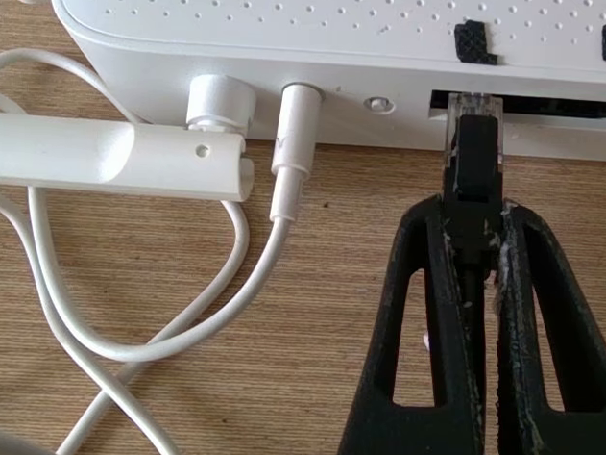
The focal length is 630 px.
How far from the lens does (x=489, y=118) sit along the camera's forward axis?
120 mm

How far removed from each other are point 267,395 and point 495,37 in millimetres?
88

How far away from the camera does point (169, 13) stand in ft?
0.43

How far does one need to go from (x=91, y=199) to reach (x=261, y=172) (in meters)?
0.04

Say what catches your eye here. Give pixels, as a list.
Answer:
- black ethernet cable [472, 157]

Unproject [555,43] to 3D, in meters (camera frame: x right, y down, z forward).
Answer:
(0.050, -0.037, 0.120)

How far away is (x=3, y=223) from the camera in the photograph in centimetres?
15.6

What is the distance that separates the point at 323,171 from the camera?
0.500 ft

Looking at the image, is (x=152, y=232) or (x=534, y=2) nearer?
(x=534, y=2)

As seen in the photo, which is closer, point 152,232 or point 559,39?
point 559,39

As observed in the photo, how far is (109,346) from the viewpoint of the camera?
0.398 ft

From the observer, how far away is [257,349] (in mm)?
139

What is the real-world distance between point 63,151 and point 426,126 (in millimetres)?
74

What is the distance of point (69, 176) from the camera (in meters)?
0.13

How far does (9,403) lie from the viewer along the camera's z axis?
14.2cm

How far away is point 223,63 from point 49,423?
0.08 meters

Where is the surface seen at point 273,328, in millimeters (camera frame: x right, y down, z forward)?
(-6, 22, 141)
